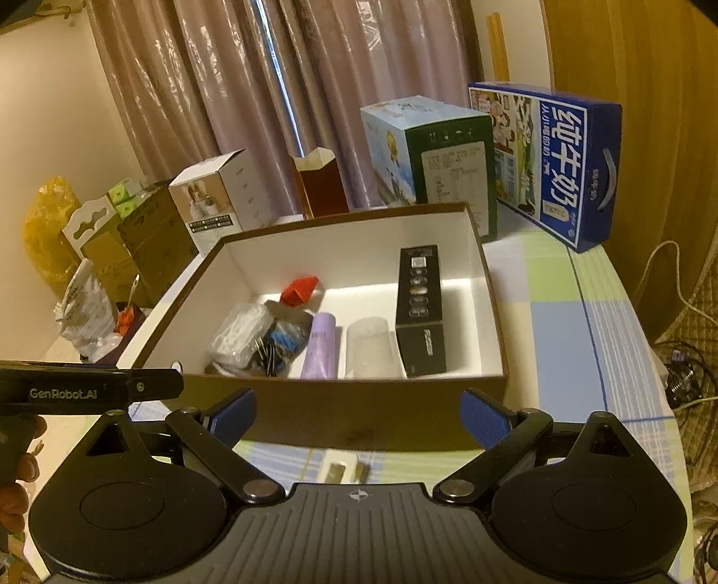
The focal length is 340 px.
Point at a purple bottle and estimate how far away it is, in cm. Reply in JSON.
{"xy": [320, 361], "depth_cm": 37.1}
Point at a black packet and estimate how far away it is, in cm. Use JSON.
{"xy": [420, 315], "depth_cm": 30.2}
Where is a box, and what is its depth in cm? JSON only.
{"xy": [557, 144], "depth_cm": 36.7}
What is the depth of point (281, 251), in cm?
45.2
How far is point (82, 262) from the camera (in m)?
0.876
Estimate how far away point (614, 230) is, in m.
0.544
